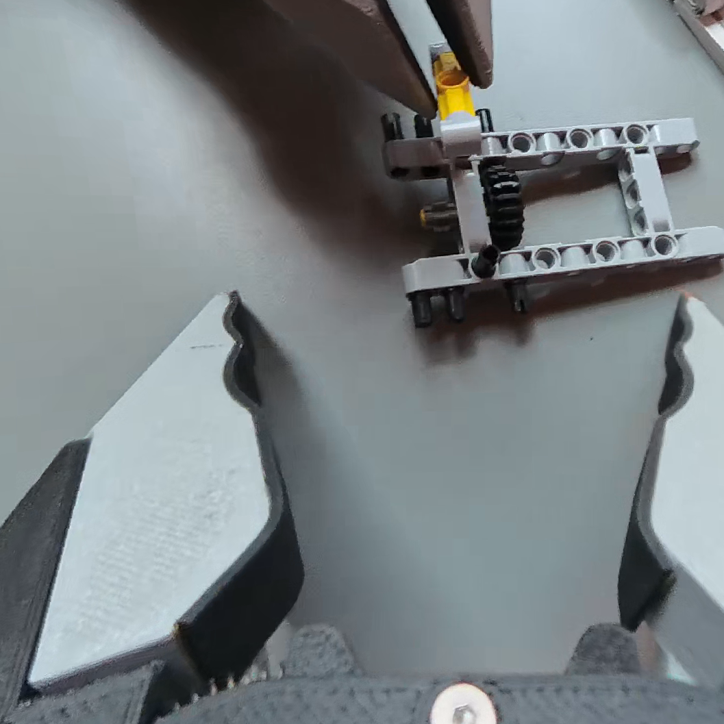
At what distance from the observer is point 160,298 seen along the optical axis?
0.523ft

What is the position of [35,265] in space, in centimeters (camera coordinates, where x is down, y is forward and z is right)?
(-2.7, 16.7, -8.5)

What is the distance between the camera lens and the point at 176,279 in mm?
160

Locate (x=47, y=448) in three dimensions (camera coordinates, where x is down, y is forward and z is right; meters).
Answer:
(0.021, 0.157, -0.077)

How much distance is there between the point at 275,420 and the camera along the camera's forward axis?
0.149m

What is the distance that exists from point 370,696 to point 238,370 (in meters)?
0.069

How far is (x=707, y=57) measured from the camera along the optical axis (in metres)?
0.145

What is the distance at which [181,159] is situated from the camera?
0.165 metres

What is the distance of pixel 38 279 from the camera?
0.545 ft

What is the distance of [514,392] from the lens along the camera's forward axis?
139mm

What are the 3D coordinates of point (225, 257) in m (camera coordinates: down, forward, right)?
(-0.029, 0.158, -0.035)

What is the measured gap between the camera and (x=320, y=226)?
0.155 m

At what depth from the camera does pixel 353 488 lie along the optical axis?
0.468 feet
